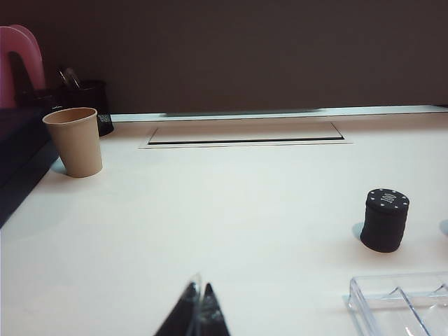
Horizontal alignment with the paper cup requires moving which way, left or right? Answer: Left
